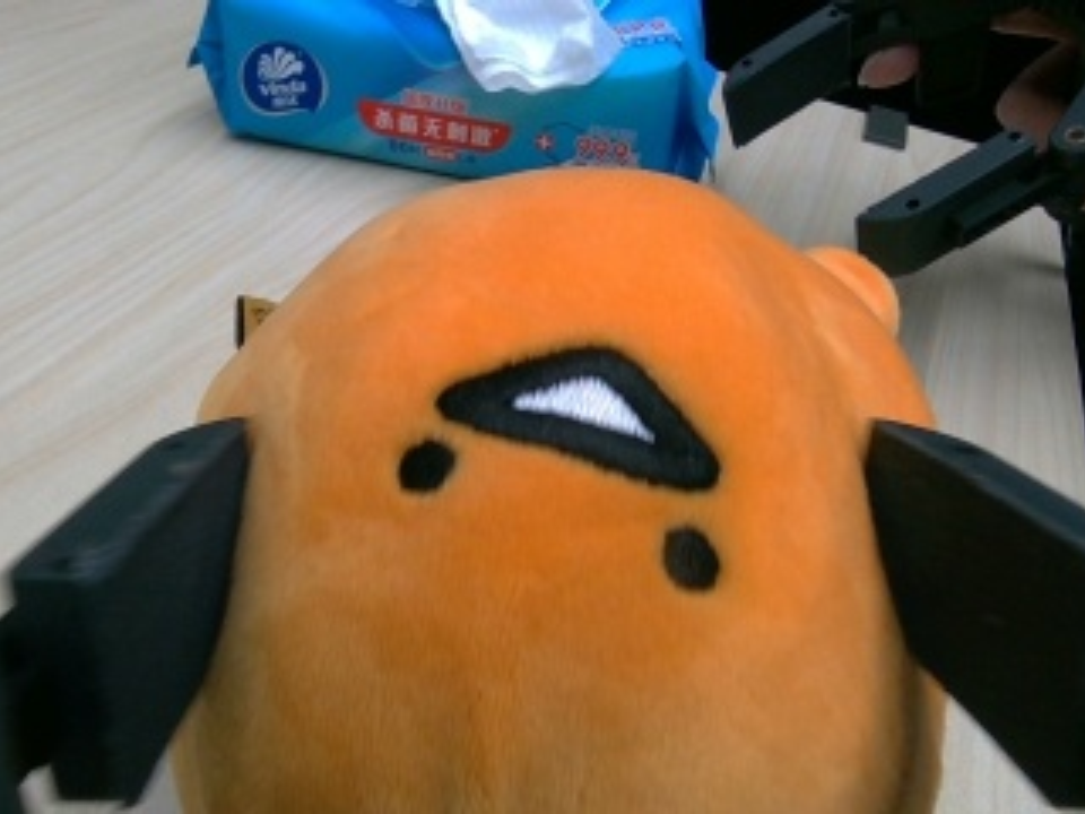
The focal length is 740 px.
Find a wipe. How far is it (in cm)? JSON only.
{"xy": [540, 45], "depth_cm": 25.8}
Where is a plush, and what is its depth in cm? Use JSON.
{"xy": [561, 618], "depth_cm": 7.1}
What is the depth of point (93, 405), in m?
0.20
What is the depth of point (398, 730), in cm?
7.1
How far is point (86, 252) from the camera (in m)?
0.25
